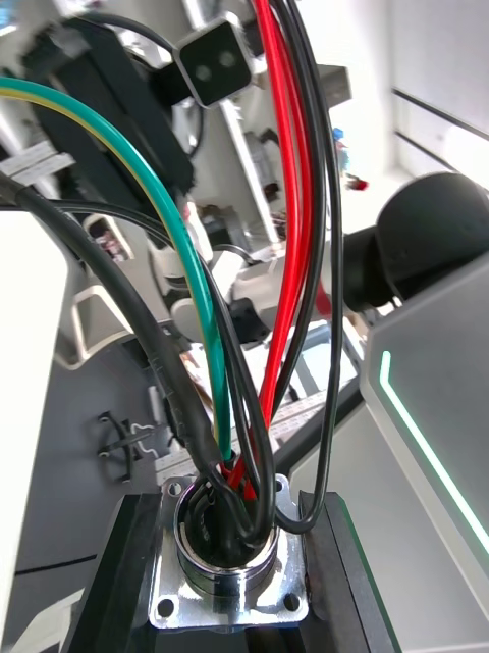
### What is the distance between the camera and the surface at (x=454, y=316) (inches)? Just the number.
9.8

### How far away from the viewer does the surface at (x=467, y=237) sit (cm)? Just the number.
31.0

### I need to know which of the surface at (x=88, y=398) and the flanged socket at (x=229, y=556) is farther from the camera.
surface at (x=88, y=398)

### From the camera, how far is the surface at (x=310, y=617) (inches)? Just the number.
3.1

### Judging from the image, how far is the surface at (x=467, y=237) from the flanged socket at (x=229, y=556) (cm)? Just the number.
31.0

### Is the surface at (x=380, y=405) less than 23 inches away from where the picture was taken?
yes

